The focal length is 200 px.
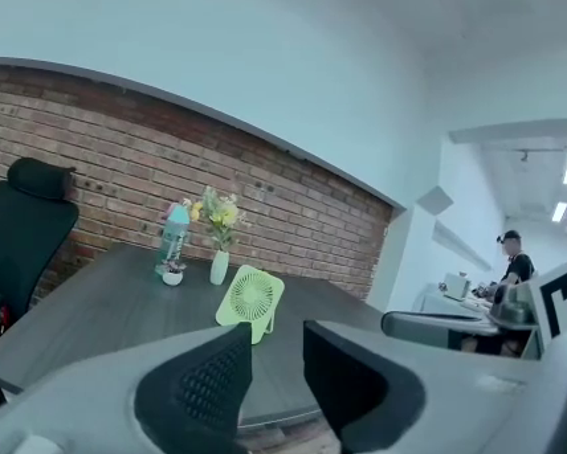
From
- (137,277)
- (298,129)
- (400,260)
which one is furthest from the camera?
(400,260)

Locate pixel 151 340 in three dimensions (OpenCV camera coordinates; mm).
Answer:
(-257, 223, 319)

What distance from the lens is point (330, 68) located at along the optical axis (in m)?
0.98

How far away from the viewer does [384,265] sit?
1.49 m

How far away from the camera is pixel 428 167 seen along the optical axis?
4.325 feet

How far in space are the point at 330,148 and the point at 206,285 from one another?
91.1cm

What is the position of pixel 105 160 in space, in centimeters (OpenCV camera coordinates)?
(-80.2, -29.7, 70.0)

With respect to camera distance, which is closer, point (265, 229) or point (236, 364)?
point (236, 364)

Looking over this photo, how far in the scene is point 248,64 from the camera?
0.79 meters

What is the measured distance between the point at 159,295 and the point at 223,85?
86.7 cm

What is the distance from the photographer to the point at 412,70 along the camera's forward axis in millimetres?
1365

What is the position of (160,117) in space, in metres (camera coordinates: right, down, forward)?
(-0.573, -0.513, 0.779)

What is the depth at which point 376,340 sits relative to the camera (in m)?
0.08

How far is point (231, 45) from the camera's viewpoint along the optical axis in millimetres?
733

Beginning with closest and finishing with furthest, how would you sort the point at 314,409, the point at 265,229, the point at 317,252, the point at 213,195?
the point at 314,409 → the point at 213,195 → the point at 265,229 → the point at 317,252

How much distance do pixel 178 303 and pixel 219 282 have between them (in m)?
0.23

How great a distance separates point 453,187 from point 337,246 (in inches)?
46.34

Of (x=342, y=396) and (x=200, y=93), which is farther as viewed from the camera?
(x=200, y=93)

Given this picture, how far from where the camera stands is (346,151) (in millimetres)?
1093

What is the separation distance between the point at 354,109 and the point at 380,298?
54.78 inches

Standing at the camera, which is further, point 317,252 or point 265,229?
point 317,252

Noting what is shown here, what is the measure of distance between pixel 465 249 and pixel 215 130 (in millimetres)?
3489

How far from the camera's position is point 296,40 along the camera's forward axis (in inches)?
34.02
